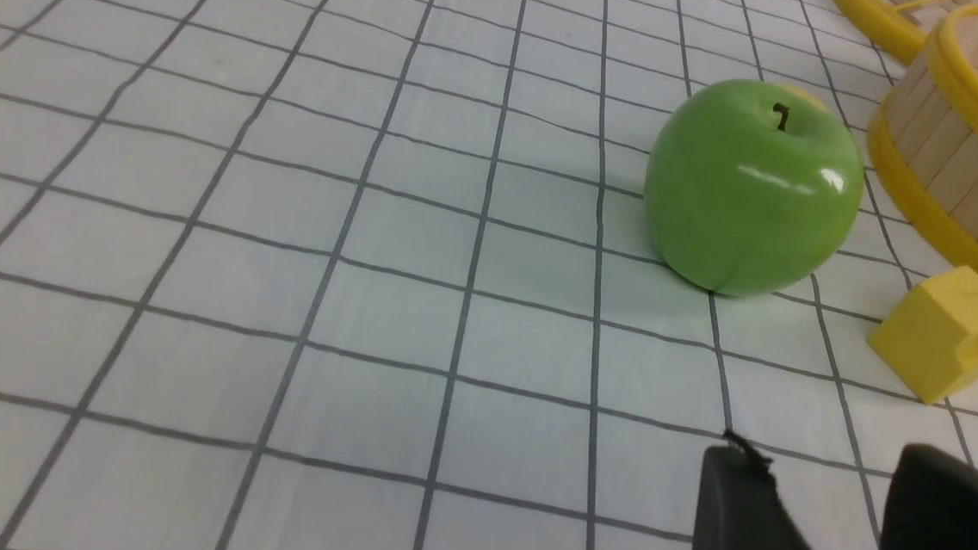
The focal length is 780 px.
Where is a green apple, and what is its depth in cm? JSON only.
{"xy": [753, 177], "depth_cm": 27.5}
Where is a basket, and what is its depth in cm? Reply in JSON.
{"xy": [968, 141], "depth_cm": 36.6}
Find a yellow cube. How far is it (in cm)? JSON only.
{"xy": [952, 328], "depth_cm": 29.4}
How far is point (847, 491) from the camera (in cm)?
27.0
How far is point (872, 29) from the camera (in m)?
0.545
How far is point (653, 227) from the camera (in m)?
0.313
